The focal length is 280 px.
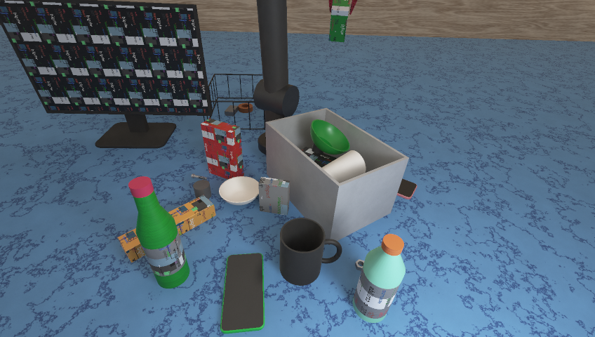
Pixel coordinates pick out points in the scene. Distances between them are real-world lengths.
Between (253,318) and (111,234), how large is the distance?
38.1cm

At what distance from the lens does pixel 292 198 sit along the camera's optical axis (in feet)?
2.349

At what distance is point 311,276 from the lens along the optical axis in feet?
1.743

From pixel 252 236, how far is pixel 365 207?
0.869ft

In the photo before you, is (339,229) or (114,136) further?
(114,136)

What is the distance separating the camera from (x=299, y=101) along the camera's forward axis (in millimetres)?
1281

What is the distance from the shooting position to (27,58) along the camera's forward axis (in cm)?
80.1

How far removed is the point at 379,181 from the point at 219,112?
786mm

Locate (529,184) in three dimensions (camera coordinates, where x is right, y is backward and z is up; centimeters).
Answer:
(70.0, -83.9, -4.8)

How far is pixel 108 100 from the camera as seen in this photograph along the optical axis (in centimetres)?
88.6

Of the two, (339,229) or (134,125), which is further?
(134,125)

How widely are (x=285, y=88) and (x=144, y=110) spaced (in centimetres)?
48.3

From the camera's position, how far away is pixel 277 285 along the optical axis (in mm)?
537

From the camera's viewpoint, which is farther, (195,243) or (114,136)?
(114,136)

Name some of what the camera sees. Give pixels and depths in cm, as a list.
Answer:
- box (339,20): 100.3 cm
- mug (304,241): 58.4 cm
- bowl (329,137): 75.9 cm

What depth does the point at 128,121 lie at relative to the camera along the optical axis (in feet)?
3.087

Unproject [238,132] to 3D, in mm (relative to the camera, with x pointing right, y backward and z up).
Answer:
(-152, -721, 94)

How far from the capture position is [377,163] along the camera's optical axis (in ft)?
2.264
